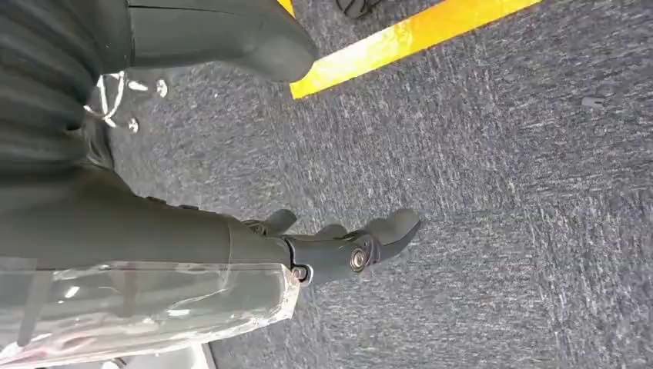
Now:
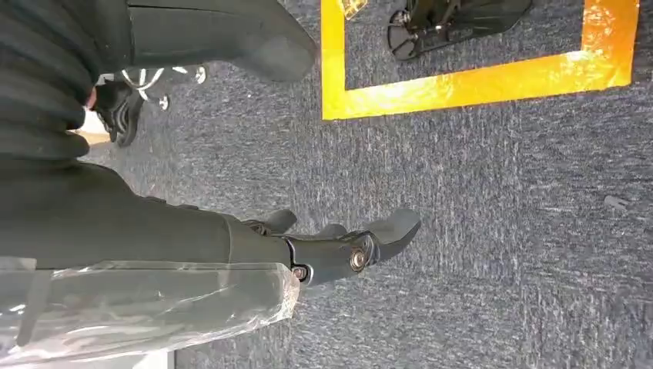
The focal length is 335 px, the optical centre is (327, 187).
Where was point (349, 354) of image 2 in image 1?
[379, 315]
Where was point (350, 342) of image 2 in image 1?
[377, 304]
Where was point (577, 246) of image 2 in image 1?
[565, 154]
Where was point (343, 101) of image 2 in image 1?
[308, 75]
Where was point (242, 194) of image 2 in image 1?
[236, 194]
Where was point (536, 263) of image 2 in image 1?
[531, 181]
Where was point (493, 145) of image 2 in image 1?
[464, 79]
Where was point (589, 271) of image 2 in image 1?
[582, 175]
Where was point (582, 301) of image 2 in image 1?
[582, 205]
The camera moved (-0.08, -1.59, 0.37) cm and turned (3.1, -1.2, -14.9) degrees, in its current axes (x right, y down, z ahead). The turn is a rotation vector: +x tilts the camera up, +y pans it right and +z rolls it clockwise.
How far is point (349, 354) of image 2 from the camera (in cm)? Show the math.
Same point in image 1: (379, 315)
Lens distortion: small
With the camera's turn undone = (379, 315) rotated by (-3.1, 1.2, 14.9) degrees = (349, 347)
Disparity in y = 347 − 354 = -7 px, too small to triangulate
Depth by eye ≈ 76.9 cm
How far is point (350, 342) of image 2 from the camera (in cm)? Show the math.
Same point in image 1: (377, 304)
Lens distortion: small
With the camera's turn undone = (377, 304) rotated by (-3.1, 1.2, 14.9) degrees = (350, 335)
Disparity in y = 335 − 342 = -7 px, too small to triangulate
Depth by eye ≈ 76.6 cm
